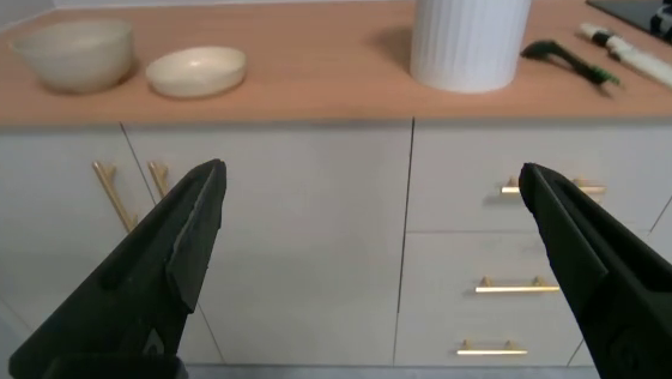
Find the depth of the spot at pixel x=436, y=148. 0.507 metres
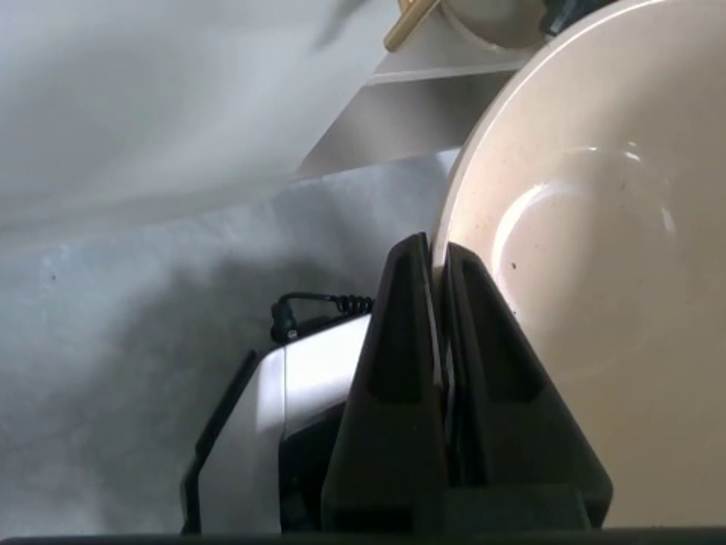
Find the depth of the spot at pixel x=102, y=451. 0.692 metres
